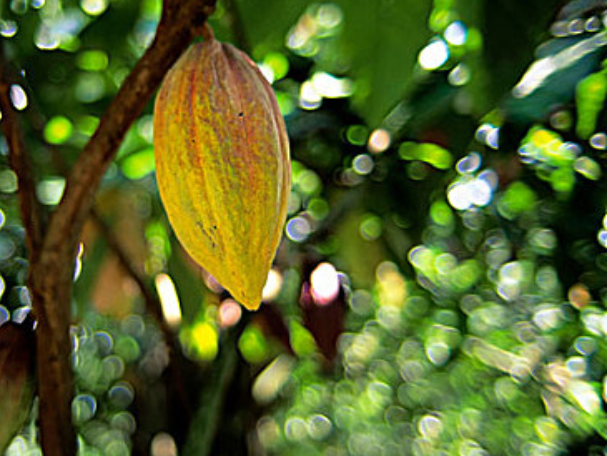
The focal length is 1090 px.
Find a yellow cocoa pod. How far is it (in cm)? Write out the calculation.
Location: (223, 163)
Opposite edges: (207, 40), (246, 307)
Size in pixels = √((246 − 207)² + (307 − 40)²) = 270 px
Actual size ≈ 17.1 cm
Depth = focal length × actual size ÷ size in pixels = 1090 × 17.1 ÷ 270 = 69.0 cm
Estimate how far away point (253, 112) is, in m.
0.700
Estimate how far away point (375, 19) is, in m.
0.926
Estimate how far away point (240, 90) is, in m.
0.706
